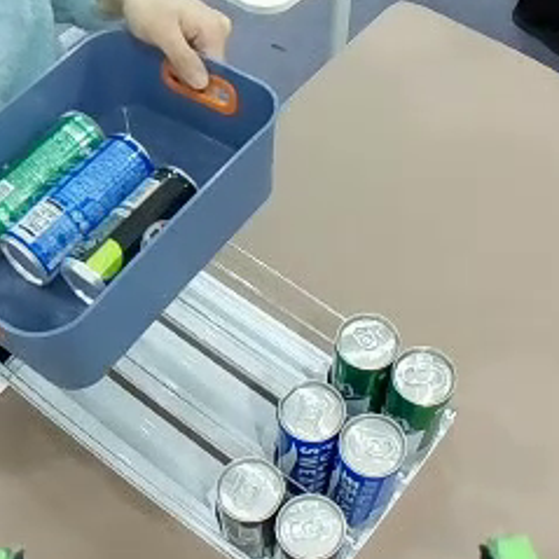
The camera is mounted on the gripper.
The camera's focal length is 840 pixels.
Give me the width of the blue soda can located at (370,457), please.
4.5 cm
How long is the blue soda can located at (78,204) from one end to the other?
14.3 cm
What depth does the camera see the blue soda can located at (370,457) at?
61.4 cm
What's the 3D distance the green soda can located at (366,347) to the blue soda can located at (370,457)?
9.2 cm
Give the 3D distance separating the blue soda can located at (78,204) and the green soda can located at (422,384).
30.2 cm
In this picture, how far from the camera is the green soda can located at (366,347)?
66.2 cm
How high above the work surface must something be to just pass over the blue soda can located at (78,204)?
21.8 cm
